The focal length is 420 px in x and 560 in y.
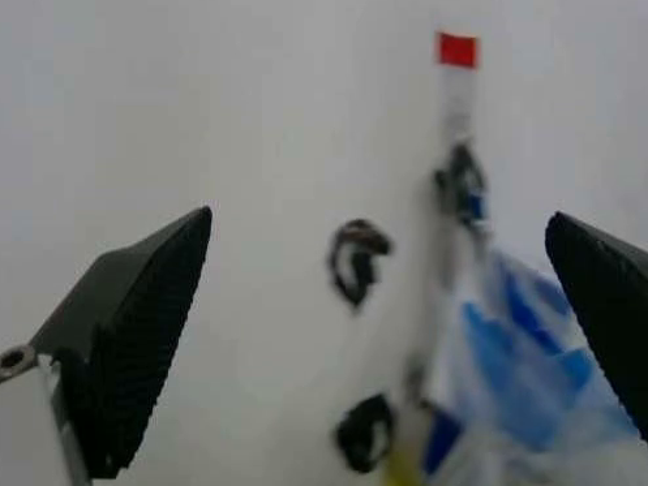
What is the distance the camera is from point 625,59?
0.508 metres

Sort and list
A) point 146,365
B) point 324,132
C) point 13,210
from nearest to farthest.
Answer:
1. point 146,365
2. point 13,210
3. point 324,132

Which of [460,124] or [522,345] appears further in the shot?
[460,124]

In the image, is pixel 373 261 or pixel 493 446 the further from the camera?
pixel 373 261

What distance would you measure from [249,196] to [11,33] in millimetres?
195

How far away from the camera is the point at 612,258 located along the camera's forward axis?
0.093m

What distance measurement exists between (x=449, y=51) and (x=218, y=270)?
0.283m

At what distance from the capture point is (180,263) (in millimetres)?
107

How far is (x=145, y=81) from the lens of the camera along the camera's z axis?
1.133ft

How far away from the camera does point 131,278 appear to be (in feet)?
0.301

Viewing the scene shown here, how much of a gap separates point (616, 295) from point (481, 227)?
1.058 feet

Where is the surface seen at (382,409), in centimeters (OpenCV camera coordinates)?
(6.1, 12.7, 43.3)

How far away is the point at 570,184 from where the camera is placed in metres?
0.494

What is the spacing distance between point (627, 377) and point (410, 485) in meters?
0.355

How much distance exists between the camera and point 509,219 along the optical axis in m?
0.469

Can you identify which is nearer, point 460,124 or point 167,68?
point 167,68

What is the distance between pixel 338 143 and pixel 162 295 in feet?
1.038

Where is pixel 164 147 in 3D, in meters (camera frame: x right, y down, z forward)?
(-0.130, -0.059, 0.354)

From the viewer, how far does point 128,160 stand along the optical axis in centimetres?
34.7

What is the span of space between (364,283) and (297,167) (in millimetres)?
108

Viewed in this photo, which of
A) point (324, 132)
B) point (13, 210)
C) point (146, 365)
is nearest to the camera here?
point (146, 365)

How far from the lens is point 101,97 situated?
337 millimetres

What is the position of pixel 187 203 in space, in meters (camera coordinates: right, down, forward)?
(-0.114, -0.025, 0.362)
